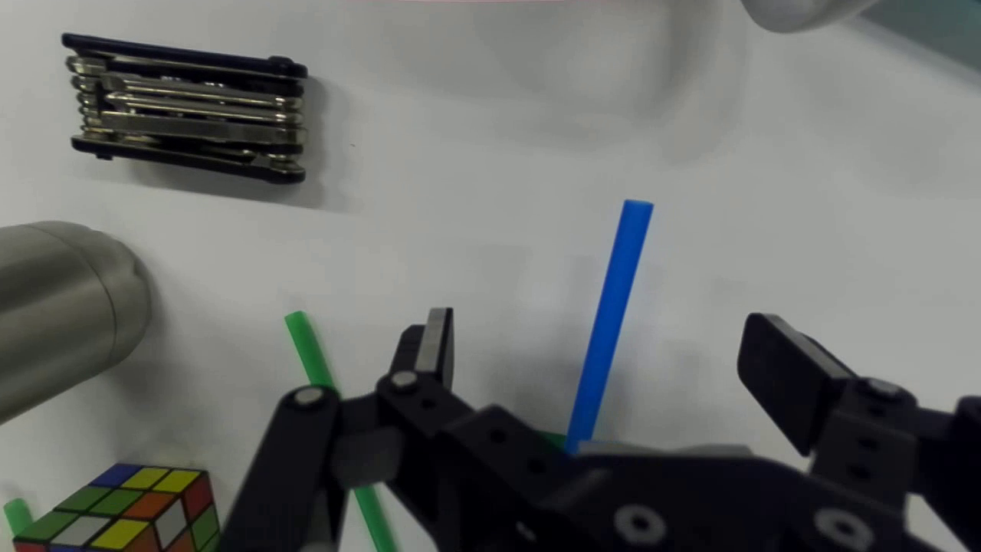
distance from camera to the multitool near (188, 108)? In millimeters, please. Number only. 186
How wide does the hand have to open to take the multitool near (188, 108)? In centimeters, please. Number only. 4.1
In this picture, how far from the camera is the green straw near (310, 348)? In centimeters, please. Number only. 23.5
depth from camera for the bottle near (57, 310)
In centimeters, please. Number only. 19.6
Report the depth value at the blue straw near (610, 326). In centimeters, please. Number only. 15.5
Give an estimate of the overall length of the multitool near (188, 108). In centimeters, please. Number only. 8.3
